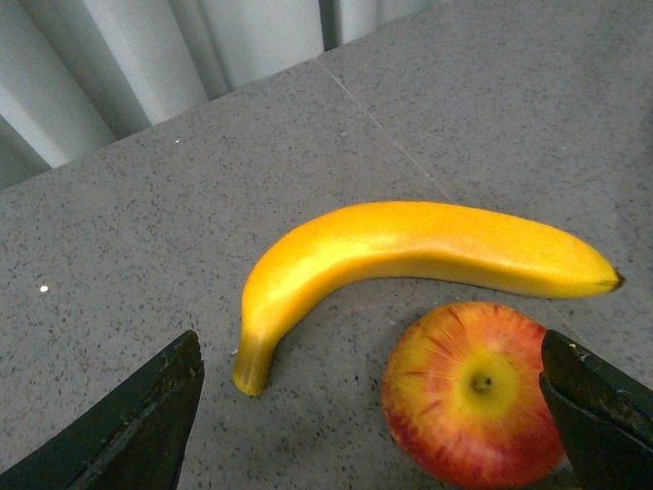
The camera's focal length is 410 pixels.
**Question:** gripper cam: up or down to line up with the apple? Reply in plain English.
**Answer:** Camera frame says down.

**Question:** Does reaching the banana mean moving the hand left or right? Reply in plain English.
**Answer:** Going by the photo, right.

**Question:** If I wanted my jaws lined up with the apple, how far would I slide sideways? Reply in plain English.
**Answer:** It's 0.037 metres to the right.

